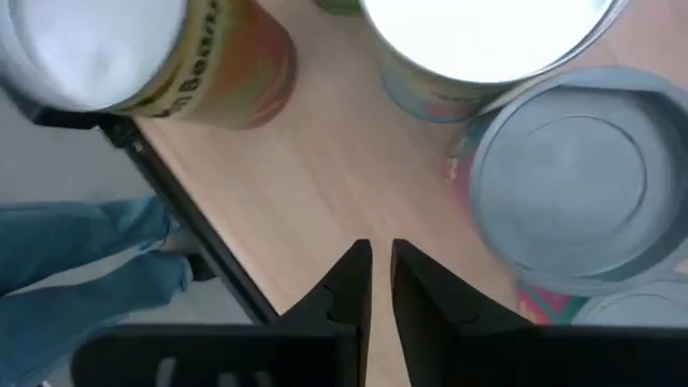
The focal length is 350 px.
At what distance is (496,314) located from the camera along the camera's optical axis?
6.2cm

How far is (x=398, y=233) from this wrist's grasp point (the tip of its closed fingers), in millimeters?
85

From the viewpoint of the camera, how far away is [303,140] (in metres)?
0.194

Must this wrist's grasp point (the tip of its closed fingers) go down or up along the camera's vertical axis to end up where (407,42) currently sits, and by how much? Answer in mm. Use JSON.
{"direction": "up", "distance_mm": 56}

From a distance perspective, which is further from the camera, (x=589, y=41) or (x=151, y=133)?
(x=151, y=133)

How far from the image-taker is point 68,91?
10.3 centimetres

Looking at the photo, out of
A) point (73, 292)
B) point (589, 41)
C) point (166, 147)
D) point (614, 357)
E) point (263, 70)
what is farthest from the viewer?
point (73, 292)

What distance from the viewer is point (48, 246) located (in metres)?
0.704

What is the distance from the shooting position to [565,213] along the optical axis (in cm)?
10.9

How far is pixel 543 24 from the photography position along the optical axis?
0.082 meters

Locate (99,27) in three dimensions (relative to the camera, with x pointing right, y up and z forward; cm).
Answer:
(-7.2, 4.8, 9.9)

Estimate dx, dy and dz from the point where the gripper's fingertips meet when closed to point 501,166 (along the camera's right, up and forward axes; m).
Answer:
(0.038, 0.028, 0.001)

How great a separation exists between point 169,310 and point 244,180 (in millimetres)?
1281

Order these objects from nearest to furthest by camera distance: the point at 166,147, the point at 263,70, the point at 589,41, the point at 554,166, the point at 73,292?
the point at 589,41, the point at 554,166, the point at 263,70, the point at 166,147, the point at 73,292

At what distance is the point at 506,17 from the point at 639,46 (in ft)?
0.588

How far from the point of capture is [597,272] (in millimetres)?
109

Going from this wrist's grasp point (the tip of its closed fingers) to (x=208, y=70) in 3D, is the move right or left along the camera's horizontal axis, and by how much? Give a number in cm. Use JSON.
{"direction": "left", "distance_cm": 5.9}

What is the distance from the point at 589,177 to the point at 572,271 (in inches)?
1.18

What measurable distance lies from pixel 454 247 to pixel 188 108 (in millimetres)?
145

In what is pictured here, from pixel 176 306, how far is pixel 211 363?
1.411 m

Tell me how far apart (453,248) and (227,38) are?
146 mm

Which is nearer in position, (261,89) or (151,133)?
(261,89)

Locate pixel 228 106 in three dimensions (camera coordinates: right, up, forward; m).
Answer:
(-0.053, 0.038, 0.152)

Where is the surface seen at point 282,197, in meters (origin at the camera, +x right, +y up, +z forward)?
(-0.038, -0.001, 0.201)

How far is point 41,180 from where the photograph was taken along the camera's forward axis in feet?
4.148

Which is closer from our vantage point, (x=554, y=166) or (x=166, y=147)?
(x=554, y=166)

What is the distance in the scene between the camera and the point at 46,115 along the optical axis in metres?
0.211
